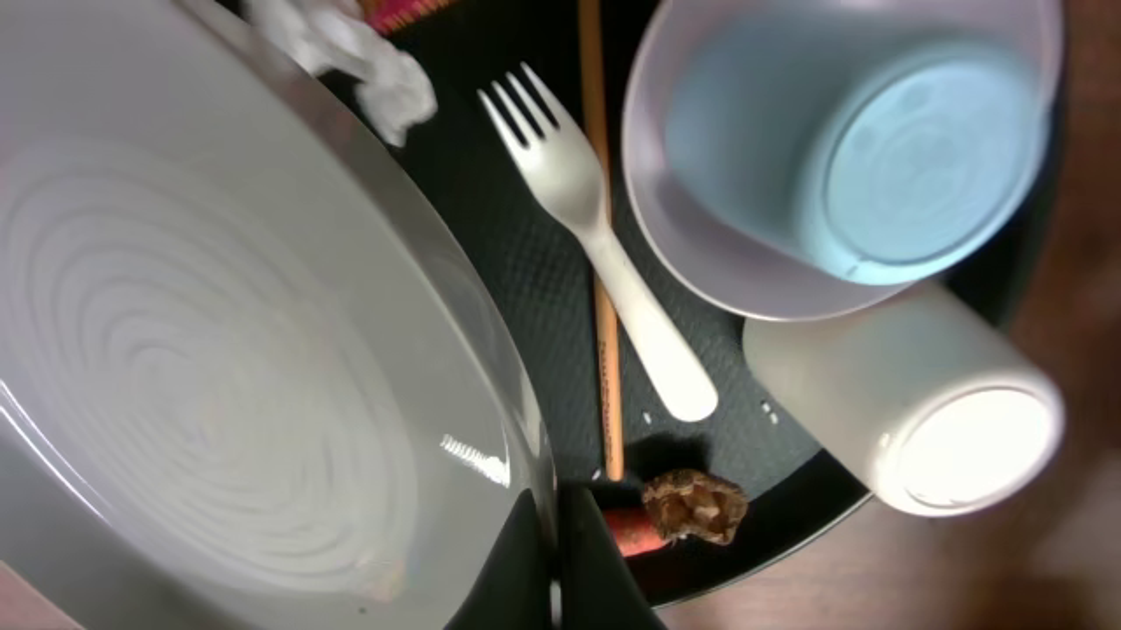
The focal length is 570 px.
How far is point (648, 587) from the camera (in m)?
0.29
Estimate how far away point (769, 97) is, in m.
0.13
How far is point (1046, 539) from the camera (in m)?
0.31
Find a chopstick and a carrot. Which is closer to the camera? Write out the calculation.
Chopstick: at (585, 49), depth ~ 18.4 cm
Carrot: at (627, 522), depth ~ 26.0 cm
Compare the depths: 18.4 < 26.0
Closer: chopstick
